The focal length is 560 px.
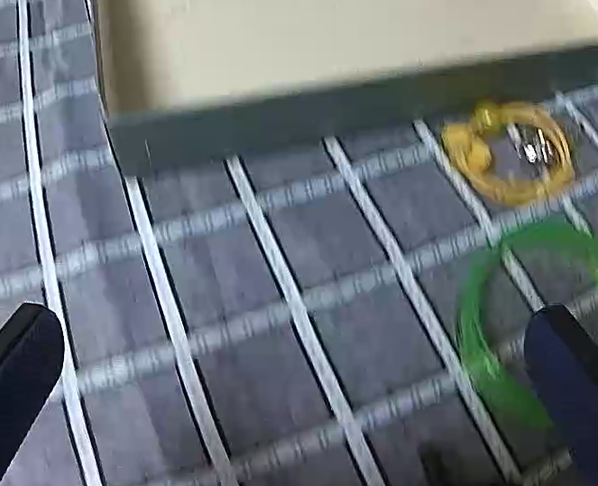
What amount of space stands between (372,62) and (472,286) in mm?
112

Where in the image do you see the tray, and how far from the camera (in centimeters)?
(378, 110), 20.7 centimeters

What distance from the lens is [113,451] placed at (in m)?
0.15

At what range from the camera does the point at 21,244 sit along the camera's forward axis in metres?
0.19

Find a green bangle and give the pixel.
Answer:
[476,314]

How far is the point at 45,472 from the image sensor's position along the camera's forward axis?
0.487 ft

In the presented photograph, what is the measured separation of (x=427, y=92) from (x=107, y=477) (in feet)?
0.58

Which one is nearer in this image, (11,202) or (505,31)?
(11,202)

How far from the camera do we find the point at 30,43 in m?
0.24

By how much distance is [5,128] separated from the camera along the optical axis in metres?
0.21

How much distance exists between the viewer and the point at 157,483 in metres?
0.15

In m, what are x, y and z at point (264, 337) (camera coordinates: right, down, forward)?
(-0.011, 0.030, 0.176)

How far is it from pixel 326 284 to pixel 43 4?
0.698 ft

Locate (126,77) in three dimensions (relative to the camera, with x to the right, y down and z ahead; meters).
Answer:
(-0.074, -0.069, 0.224)

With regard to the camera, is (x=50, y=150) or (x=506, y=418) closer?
(x=506, y=418)

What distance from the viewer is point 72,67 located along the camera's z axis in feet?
0.76

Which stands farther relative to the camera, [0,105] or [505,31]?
[505,31]

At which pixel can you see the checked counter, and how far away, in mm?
(197, 344), 173 mm

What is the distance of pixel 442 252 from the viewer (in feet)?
0.64

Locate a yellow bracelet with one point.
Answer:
(509, 151)
